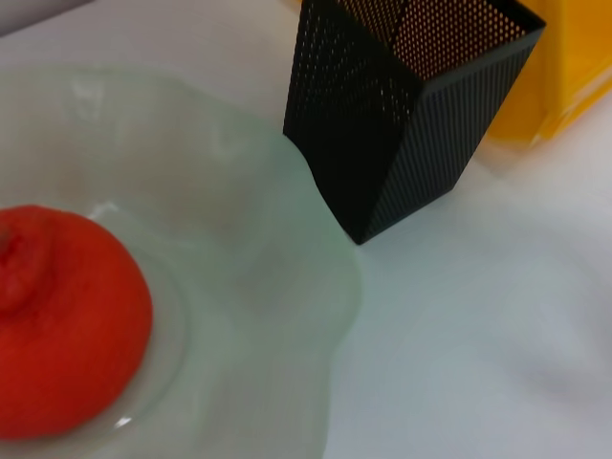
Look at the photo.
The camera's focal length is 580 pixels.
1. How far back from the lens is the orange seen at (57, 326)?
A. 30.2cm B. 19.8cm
B. 19.8cm
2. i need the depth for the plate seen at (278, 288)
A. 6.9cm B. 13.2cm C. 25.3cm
C. 25.3cm
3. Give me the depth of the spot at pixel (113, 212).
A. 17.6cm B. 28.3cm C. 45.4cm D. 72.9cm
B. 28.3cm
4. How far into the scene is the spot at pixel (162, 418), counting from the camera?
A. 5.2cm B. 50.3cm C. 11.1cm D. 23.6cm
D. 23.6cm
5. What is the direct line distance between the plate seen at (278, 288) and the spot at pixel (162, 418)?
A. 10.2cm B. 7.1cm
B. 7.1cm
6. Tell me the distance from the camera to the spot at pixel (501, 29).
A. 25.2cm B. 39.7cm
A. 25.2cm
